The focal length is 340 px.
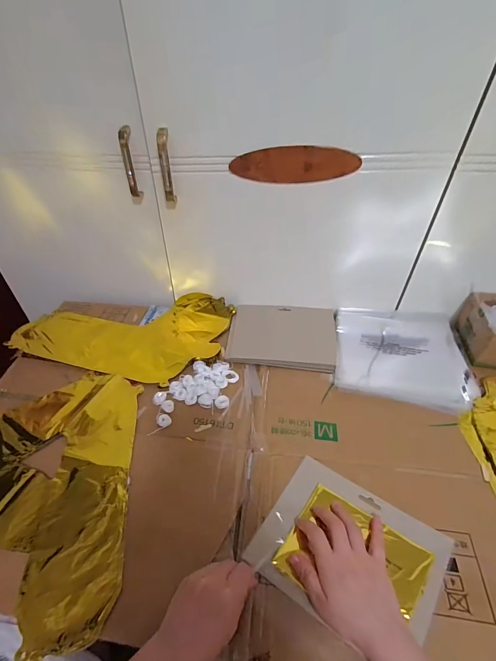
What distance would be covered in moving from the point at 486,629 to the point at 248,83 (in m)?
0.85

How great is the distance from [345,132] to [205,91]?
10.27 inches

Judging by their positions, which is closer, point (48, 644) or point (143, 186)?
point (48, 644)

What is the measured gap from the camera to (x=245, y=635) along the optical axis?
0.32m

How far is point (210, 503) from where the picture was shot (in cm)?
41.6

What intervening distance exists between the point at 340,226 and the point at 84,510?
24.95 inches

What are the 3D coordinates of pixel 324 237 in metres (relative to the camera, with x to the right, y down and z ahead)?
(0.141, -0.169, 0.694)

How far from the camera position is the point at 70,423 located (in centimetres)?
49.0

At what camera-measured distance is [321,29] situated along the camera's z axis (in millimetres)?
628

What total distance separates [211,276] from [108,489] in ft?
1.46

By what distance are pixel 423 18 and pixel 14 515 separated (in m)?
0.89

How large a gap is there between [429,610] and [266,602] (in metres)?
0.17

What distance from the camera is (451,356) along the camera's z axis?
618 mm

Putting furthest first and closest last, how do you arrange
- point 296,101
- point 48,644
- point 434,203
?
point 296,101 > point 434,203 > point 48,644

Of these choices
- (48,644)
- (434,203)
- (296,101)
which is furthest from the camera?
(296,101)

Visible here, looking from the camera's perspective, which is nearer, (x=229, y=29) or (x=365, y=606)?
(x=365, y=606)

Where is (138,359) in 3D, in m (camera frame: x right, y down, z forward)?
(-0.208, 0.059, 0.613)

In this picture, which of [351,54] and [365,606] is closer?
[365,606]

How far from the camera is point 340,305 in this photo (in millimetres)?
729

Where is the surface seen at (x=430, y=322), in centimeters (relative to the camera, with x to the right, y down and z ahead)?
(34.2, -0.6, 68.6)

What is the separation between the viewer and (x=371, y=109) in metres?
0.64

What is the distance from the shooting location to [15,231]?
74.4cm

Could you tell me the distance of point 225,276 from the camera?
2.343ft
